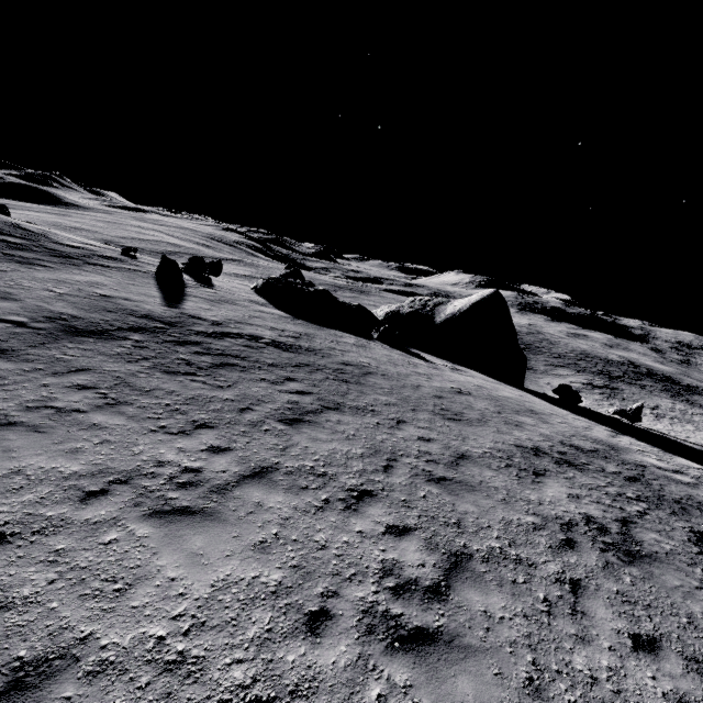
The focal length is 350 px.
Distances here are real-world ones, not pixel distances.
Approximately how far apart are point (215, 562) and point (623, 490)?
37.7 feet

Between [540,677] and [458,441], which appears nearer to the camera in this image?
[540,677]

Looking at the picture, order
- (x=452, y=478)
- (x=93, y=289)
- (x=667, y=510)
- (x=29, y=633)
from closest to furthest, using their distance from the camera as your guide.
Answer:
(x=29, y=633)
(x=452, y=478)
(x=667, y=510)
(x=93, y=289)

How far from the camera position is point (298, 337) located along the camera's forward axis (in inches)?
687

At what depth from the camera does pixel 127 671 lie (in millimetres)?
3713

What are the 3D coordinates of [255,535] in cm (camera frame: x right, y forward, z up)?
(-158, 579, -303)

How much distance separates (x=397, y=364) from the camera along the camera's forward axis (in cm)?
1755

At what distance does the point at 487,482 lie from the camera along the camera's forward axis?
898 cm

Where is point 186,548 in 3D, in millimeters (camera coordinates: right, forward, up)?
(-2469, 5250, -2945)

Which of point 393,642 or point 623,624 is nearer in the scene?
point 393,642

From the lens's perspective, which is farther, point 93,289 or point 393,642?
point 93,289

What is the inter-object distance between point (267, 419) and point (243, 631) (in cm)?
540

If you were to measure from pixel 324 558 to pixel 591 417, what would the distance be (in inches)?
784

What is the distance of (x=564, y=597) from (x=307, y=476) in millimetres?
5101

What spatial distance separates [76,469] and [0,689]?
11.2 feet

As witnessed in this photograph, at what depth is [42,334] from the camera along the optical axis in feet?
36.0

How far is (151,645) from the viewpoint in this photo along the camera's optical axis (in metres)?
3.99

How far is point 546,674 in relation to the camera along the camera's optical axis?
4.74 m

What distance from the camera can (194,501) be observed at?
617cm

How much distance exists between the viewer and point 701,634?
236 inches

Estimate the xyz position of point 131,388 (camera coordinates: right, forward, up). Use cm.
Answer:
(-580, 925, -97)

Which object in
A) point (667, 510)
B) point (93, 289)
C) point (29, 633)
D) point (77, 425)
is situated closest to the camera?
point (29, 633)

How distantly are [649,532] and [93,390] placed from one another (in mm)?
14162
